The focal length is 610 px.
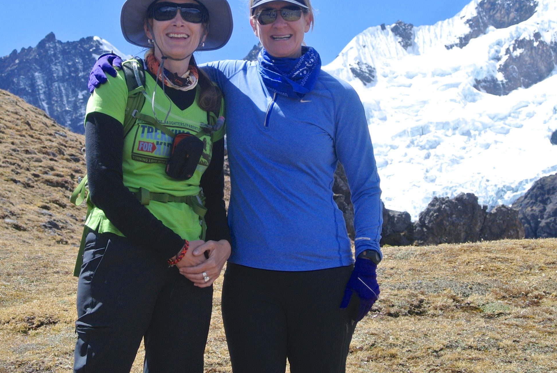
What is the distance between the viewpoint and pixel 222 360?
6.89m

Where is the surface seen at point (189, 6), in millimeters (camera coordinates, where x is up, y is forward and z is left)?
(1214, 4048, 603)

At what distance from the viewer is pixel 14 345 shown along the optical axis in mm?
7473

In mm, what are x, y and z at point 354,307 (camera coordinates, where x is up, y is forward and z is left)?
(-799, 4040, -499)

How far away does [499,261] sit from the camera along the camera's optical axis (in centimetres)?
1127

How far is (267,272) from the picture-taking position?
3994 millimetres

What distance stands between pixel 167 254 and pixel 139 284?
244 mm

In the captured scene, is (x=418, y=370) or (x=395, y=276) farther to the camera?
(x=395, y=276)

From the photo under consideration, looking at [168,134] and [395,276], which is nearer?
[168,134]

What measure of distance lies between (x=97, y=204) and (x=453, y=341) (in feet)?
17.2

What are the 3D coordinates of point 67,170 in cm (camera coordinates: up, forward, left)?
(95, 3494, 1233)

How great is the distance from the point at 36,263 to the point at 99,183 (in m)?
11.2

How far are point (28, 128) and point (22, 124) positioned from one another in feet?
2.38

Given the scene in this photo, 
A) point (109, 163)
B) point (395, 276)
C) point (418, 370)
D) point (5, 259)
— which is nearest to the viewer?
point (109, 163)

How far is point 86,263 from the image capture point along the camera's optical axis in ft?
12.0

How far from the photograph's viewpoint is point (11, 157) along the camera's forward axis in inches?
1270

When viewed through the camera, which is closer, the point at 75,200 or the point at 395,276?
the point at 75,200

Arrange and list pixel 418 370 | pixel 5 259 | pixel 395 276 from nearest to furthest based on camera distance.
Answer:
1. pixel 418 370
2. pixel 395 276
3. pixel 5 259

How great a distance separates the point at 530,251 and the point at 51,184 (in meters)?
25.5

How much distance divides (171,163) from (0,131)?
3733 centimetres

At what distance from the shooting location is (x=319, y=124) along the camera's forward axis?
163 inches

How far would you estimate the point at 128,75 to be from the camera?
3718 millimetres

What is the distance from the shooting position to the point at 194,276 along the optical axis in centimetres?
376
